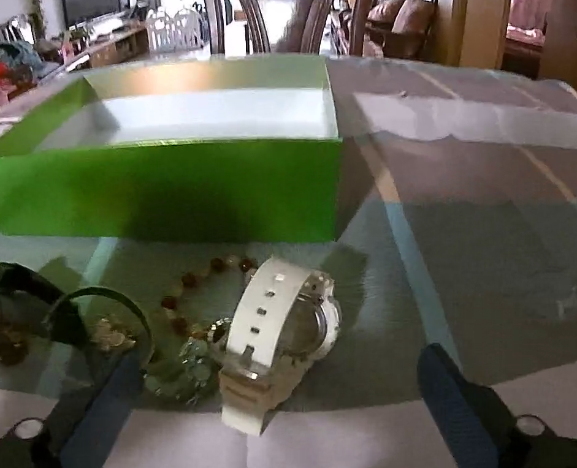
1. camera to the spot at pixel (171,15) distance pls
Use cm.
Approx. 404.5 centimeters
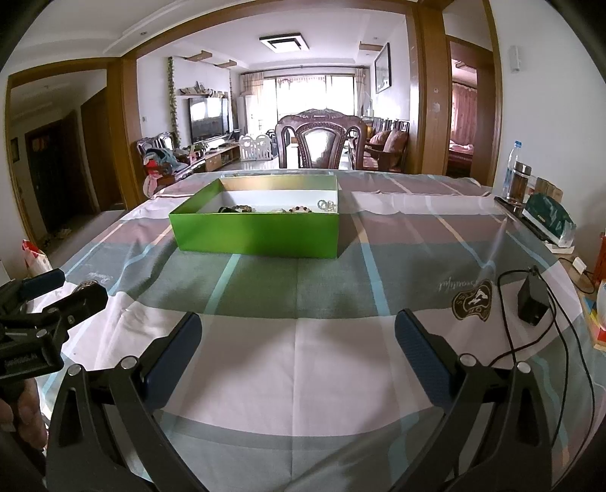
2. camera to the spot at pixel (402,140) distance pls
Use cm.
Approx. 227.0 centimeters
